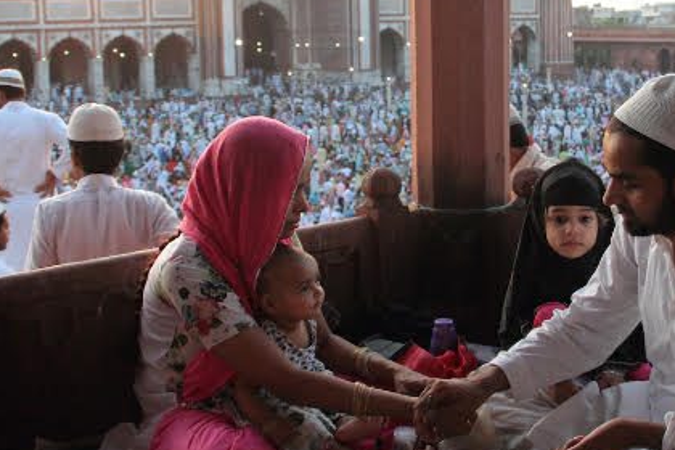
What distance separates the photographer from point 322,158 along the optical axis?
12082 millimetres

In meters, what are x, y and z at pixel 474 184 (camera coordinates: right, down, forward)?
(0.39, -0.12, 2.96)

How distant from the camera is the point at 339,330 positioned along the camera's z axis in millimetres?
2847

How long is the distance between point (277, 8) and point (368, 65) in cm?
252

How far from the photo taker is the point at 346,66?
2139 cm

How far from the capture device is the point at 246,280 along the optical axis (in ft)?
6.21

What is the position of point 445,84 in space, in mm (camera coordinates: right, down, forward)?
(308, -400, 2917)

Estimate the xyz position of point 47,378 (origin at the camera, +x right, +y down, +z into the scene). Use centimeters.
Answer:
(-61, 32, 226)

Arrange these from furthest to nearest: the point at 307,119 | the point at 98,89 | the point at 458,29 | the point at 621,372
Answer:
1. the point at 98,89
2. the point at 307,119
3. the point at 458,29
4. the point at 621,372

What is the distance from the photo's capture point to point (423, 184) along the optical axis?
2999 mm

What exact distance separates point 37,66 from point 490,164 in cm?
1664

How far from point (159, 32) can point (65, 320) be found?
17763 millimetres

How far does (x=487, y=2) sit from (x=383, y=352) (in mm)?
1020

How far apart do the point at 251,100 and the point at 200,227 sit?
55.7 ft

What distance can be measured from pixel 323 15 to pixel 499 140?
19.4 metres

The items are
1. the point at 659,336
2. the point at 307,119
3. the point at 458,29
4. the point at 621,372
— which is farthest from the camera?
the point at 307,119

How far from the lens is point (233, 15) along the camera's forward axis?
768 inches

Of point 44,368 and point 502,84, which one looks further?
point 502,84

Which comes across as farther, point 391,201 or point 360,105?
point 360,105

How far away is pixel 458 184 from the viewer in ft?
9.72

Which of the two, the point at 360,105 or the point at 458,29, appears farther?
the point at 360,105

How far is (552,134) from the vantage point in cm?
1381

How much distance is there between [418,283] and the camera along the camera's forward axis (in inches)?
117
